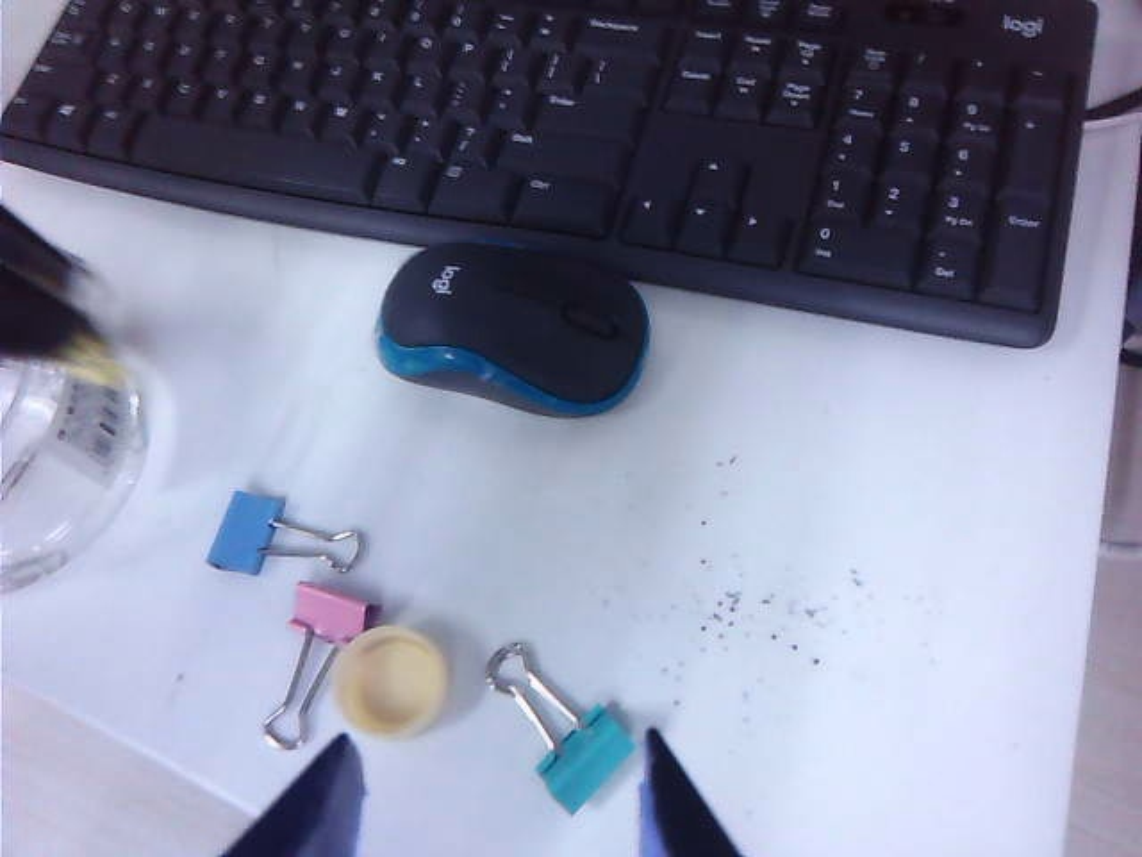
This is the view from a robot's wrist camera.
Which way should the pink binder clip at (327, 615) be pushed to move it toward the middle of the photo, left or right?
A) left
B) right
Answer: B
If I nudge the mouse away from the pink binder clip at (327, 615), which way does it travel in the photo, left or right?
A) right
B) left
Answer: A
